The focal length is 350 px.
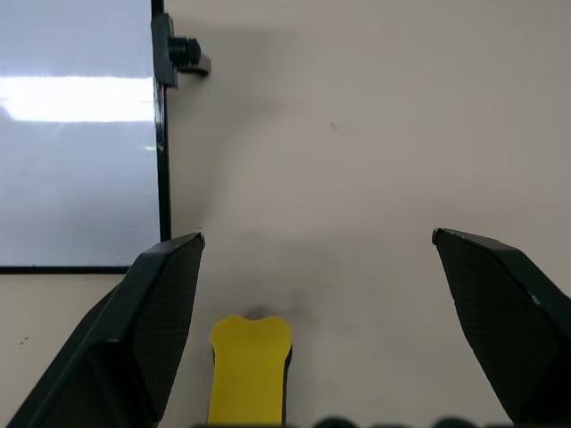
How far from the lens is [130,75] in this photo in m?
0.158

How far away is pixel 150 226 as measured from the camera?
16.6 centimetres

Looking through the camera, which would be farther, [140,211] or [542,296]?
[140,211]

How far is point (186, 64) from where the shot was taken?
0.156 meters

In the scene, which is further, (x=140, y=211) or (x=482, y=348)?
(x=140, y=211)

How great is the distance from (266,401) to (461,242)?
0.100 m

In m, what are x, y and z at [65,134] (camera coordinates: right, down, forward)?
(-0.099, -0.037, 0.160)

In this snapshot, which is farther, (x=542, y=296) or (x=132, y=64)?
(x=132, y=64)

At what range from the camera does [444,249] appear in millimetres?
99

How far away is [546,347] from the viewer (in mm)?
60

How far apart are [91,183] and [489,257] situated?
0.528 feet

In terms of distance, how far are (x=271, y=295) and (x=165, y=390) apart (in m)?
0.111

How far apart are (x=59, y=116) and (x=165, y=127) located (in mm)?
49

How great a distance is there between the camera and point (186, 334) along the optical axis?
86 mm

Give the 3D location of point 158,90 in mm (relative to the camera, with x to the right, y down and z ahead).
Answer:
(-55, -56, 158)

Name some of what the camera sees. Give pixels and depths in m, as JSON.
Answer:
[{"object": "small black knob", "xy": [183, 53], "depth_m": 0.151}, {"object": "eraser", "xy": [251, 370], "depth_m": 0.146}]

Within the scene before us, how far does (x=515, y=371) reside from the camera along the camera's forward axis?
0.224ft

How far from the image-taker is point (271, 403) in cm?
14.0
